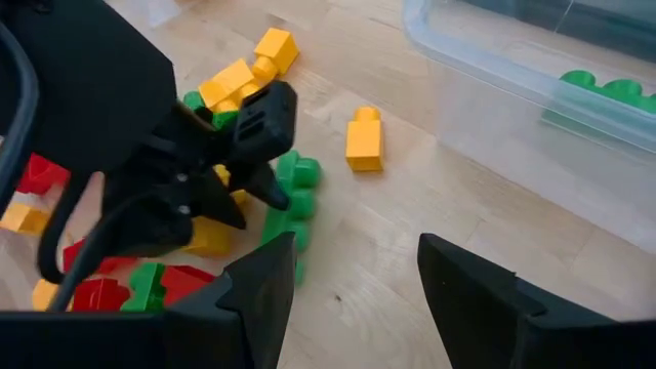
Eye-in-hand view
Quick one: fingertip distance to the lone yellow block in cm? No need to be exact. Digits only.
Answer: 20
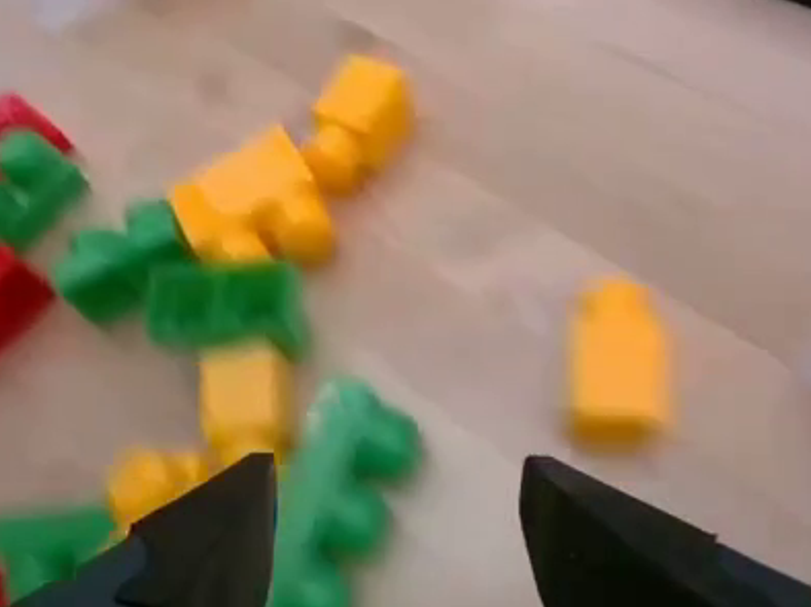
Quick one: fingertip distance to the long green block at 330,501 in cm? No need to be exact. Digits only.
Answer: 14
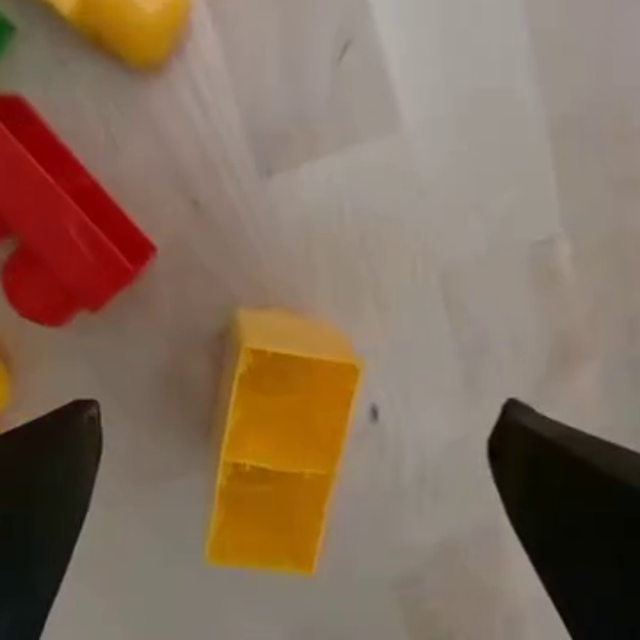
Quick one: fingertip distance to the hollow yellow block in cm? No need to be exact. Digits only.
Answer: 5
